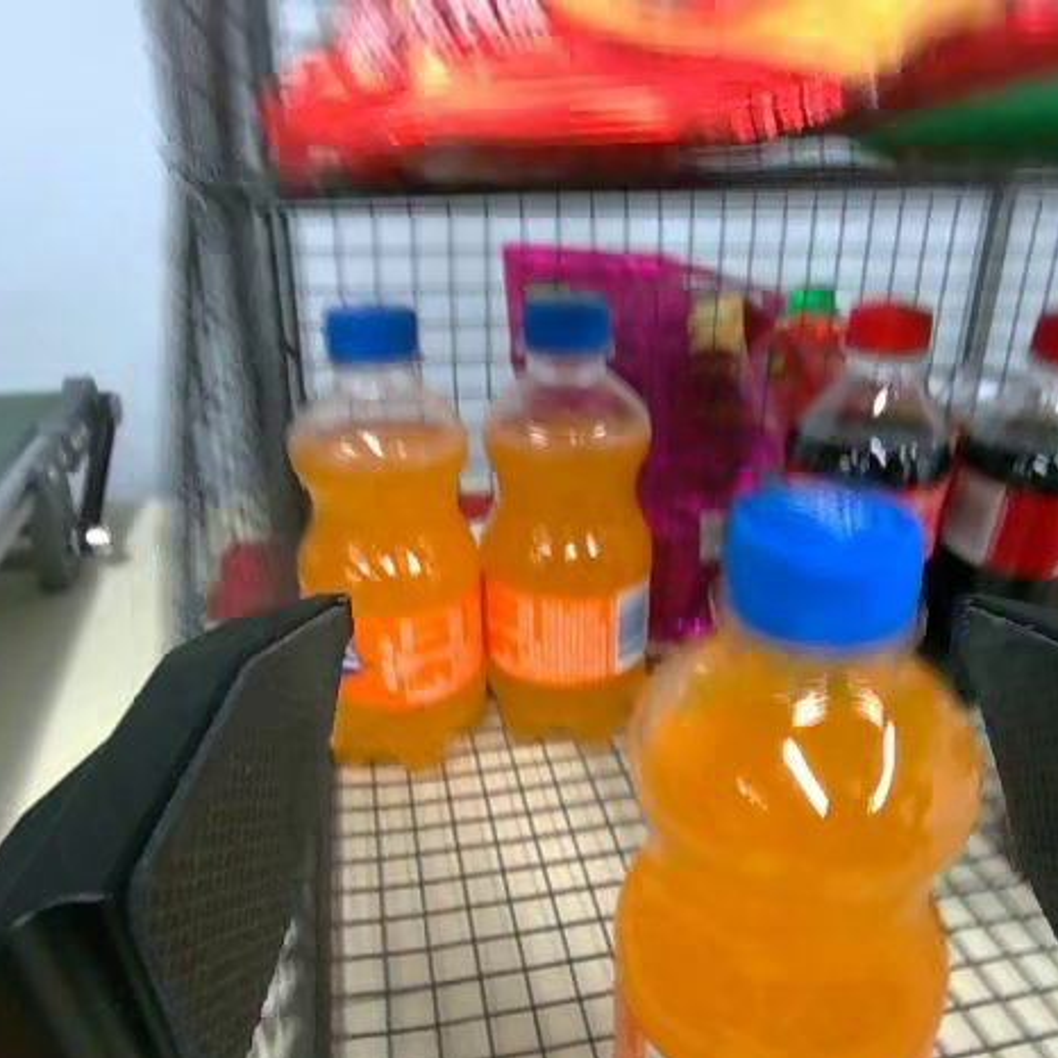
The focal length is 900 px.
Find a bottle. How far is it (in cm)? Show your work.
Position in the image: (804, 759)
Opposite edges: (637, 780), (976, 805)
Apparent size = sqrt((976 - 637)^2 + (805 - 780)^2) = 340 px
True size ≈ 5.0 cm
Depth = focal length * true size / apparent size = 900 * 5.0 / 340 = 13.2 cm
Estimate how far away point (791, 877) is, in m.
0.128
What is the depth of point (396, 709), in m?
0.309
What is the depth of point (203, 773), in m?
0.064
